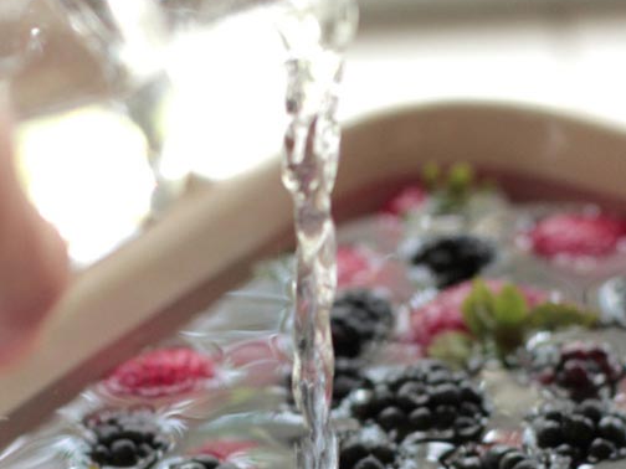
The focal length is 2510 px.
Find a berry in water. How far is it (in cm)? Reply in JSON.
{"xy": [453, 257], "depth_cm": 58.3}
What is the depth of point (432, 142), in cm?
62.2
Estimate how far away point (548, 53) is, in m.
0.774
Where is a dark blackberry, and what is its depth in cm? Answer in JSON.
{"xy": [422, 403], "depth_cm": 52.3}
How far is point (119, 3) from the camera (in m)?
0.496
